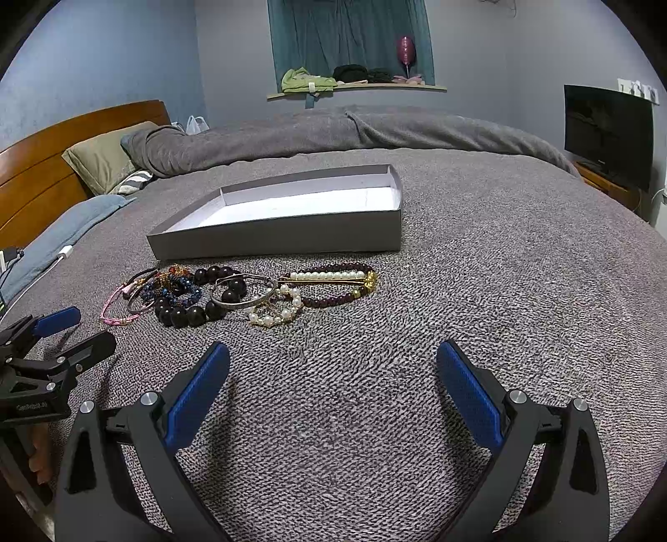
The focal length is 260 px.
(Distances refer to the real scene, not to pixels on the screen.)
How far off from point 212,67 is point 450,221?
274.9cm

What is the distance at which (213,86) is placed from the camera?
182.4 centimetres

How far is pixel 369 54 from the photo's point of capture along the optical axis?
2022mm

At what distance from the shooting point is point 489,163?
0.489 metres

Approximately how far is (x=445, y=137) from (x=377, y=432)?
0.805 metres

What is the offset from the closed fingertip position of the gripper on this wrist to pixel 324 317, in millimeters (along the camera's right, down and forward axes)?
(-5, -10, 26)

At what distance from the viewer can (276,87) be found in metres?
1.865

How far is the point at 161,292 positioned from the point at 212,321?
75 millimetres

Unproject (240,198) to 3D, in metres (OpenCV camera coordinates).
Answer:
(-0.155, -0.128, 0.411)

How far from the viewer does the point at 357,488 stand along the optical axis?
8.0 cm

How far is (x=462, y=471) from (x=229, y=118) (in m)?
2.748

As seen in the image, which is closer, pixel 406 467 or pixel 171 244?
pixel 406 467

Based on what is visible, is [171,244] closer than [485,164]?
Yes

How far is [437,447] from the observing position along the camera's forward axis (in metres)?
0.087

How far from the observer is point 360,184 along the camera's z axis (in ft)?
1.202

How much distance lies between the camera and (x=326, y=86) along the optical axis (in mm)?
1824

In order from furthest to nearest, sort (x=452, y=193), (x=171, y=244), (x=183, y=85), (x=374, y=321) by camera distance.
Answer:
(x=183, y=85), (x=452, y=193), (x=171, y=244), (x=374, y=321)

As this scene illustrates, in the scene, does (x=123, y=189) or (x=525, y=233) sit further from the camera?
(x=123, y=189)

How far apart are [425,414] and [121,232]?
639mm

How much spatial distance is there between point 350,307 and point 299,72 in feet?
9.007

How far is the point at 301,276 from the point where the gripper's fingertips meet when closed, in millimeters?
77

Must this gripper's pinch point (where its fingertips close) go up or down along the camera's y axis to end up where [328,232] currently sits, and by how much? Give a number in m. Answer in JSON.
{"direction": "up", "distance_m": 0.070}

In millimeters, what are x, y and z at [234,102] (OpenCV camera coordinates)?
(-925, -1643, 1947)

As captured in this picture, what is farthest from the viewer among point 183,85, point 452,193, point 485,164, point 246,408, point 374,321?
point 183,85

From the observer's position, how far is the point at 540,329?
0.116 metres

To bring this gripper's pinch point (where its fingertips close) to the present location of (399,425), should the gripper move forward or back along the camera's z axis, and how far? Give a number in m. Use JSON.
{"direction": "back", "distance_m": 0.031}

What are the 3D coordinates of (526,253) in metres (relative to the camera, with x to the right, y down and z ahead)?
(0.176, -0.017, 0.182)
